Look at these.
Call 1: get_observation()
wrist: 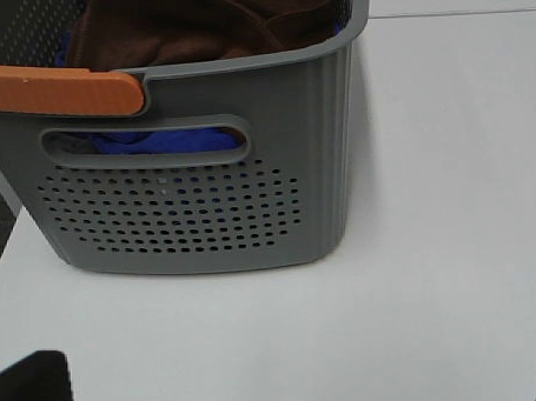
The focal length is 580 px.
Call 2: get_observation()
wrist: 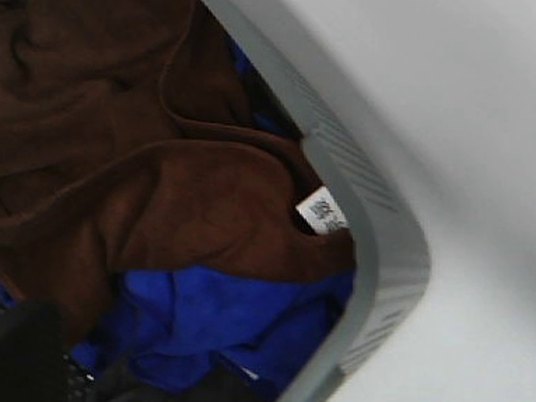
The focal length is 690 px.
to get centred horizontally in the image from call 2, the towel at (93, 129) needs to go right.
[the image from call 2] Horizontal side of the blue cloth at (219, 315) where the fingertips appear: right
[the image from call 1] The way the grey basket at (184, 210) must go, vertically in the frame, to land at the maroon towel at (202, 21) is up.
